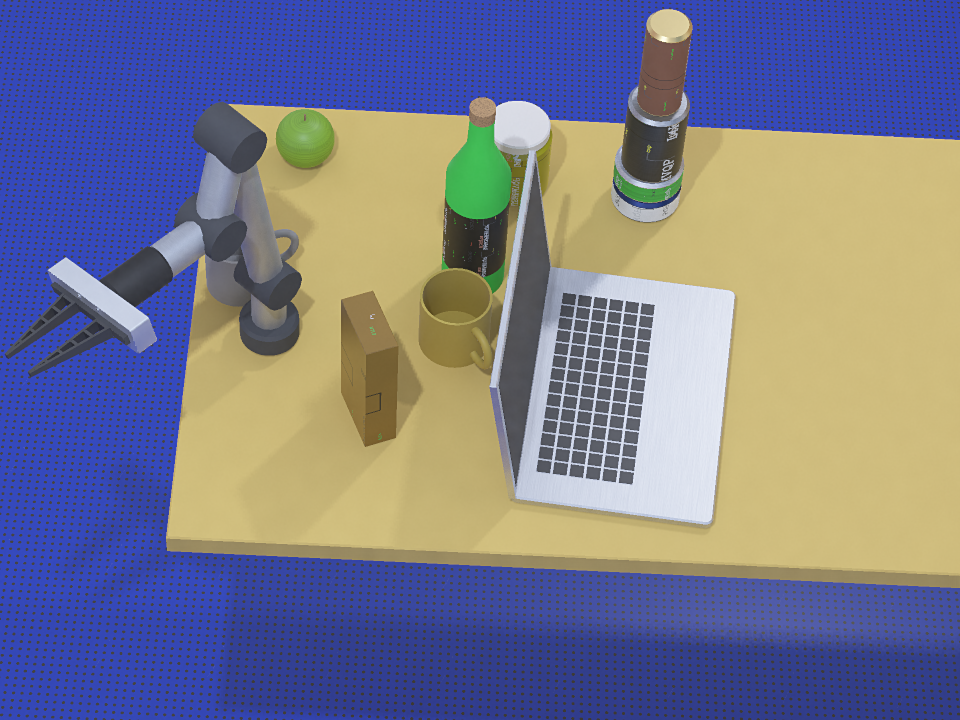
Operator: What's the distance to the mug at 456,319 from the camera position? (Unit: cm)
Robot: 324 cm.
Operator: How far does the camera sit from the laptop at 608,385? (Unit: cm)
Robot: 318 cm.
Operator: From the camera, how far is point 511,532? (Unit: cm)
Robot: 307 cm.
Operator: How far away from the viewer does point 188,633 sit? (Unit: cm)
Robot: 384 cm.
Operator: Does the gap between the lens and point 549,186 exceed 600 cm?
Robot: No.
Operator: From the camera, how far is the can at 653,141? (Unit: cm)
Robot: 323 cm.
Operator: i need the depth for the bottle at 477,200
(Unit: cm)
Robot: 312 cm.
